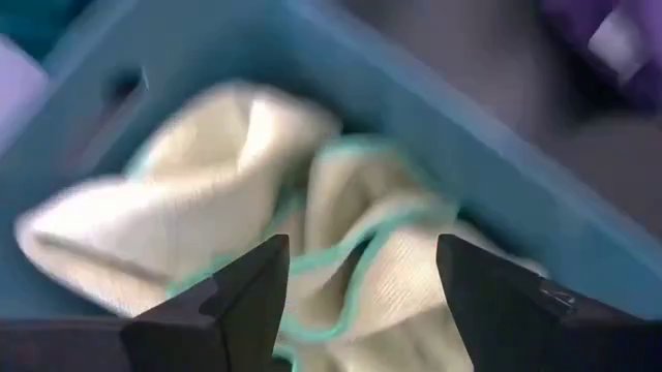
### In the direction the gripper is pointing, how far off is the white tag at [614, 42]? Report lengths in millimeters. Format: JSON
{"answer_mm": 135}

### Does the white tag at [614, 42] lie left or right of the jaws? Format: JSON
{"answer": "right"}

